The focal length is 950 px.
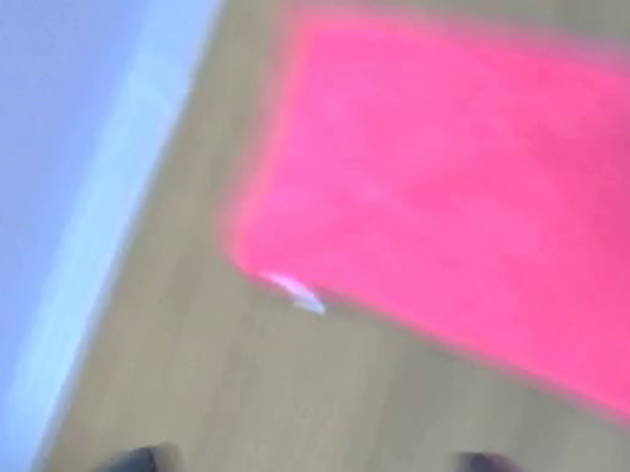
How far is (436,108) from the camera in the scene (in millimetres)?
477

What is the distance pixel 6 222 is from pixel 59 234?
39mm

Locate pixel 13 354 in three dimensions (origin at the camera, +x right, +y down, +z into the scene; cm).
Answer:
(-19.1, 7.5, 60.6)

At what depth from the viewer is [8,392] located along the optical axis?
60.8 centimetres

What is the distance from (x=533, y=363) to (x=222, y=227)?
8.02 inches

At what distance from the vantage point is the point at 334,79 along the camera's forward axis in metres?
0.52

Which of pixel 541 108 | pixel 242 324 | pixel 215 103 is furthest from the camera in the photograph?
pixel 215 103

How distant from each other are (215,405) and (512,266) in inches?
7.14

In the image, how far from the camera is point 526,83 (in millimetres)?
452

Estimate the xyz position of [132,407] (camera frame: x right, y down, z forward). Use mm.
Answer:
(-105, 99, 544)

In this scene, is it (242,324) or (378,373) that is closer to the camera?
(378,373)

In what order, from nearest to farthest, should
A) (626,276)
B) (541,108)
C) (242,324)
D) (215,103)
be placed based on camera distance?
(626,276), (541,108), (242,324), (215,103)

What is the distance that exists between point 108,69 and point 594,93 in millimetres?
312

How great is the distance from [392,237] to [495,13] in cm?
11.9

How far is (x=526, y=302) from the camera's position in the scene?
42.2 centimetres

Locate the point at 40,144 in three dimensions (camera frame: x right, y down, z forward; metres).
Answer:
(-0.164, -0.053, 0.587)

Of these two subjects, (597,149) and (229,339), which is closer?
(597,149)

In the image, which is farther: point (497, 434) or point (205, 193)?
point (205, 193)

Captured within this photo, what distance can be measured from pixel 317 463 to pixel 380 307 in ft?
0.27

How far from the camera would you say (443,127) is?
47.0 cm

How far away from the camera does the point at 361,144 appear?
1.630 feet

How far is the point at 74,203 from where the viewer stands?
2.014 feet

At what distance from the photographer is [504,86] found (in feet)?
1.50
